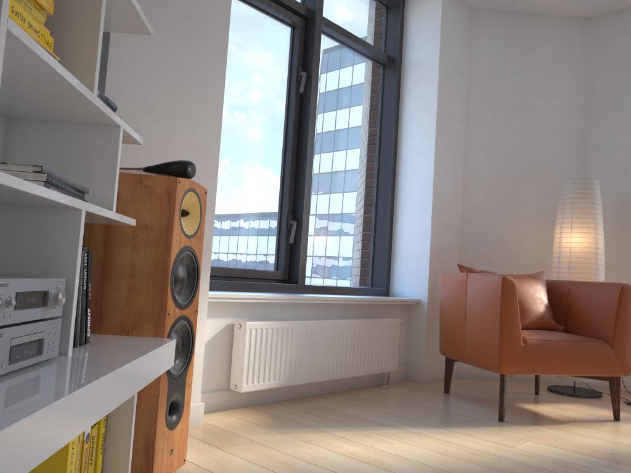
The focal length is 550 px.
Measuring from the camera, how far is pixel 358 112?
417cm

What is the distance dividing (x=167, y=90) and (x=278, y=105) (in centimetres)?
122

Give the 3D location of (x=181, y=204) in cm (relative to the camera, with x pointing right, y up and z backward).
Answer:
(-44, 11, -181)

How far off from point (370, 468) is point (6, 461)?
5.34 ft

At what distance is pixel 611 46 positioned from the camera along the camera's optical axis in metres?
4.39

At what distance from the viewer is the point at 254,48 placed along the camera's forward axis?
3400 mm

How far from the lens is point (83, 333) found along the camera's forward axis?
1388 millimetres

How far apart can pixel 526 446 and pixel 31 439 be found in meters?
2.32

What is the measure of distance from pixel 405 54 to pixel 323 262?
6.01ft

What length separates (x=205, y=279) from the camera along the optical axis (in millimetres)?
2564

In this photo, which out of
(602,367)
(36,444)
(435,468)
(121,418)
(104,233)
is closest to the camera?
(36,444)

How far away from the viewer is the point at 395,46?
436 cm

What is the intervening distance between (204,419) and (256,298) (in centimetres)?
64

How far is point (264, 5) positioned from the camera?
3403 millimetres

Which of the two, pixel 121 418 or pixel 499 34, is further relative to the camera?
pixel 499 34

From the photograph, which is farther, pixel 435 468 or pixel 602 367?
pixel 602 367

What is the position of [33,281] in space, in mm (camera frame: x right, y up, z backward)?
(-540, -86, -1047)

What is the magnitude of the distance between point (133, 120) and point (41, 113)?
3.05 feet

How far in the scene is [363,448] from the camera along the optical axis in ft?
7.61

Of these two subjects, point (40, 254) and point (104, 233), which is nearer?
point (40, 254)

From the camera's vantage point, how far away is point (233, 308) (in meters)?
2.88

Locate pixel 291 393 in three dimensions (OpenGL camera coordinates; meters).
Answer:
(-0.14, -0.91, -3.16)

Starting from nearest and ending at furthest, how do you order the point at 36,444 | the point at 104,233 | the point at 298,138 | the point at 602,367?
the point at 36,444 < the point at 104,233 < the point at 602,367 < the point at 298,138
